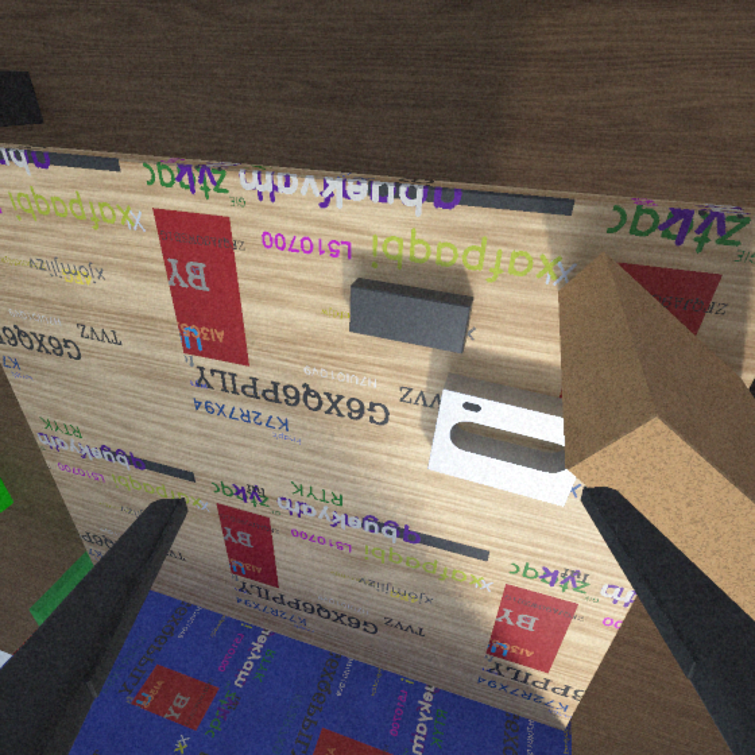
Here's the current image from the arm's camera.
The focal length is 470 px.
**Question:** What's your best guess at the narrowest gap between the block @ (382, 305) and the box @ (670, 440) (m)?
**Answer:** 0.06

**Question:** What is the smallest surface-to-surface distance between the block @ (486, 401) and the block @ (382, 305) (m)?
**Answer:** 0.03

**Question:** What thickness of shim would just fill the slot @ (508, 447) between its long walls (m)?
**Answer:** 0.03

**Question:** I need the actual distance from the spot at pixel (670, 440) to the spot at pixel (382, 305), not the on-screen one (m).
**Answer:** 0.26

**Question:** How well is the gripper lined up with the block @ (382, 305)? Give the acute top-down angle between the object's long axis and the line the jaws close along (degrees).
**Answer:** 4

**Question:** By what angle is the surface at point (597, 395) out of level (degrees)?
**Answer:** 90

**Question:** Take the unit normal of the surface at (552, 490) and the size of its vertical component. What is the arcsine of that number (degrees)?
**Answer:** 90

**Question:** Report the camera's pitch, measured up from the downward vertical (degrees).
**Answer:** 36

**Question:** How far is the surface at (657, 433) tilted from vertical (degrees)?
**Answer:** 90

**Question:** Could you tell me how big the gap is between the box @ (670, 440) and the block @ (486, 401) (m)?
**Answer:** 0.05

